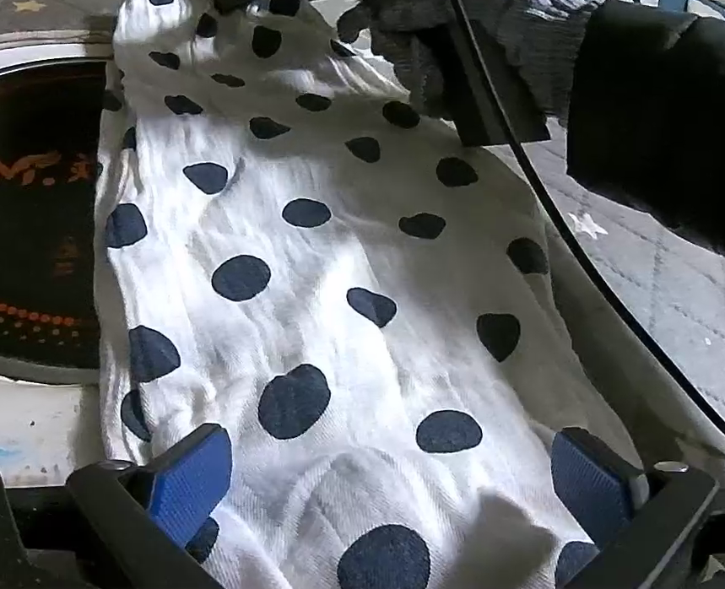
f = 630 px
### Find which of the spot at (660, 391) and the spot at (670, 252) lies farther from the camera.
spot at (670, 252)

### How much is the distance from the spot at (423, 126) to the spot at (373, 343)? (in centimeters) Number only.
16.6

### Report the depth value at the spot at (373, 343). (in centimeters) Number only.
20.4

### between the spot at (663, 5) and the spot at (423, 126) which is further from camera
spot at (663, 5)

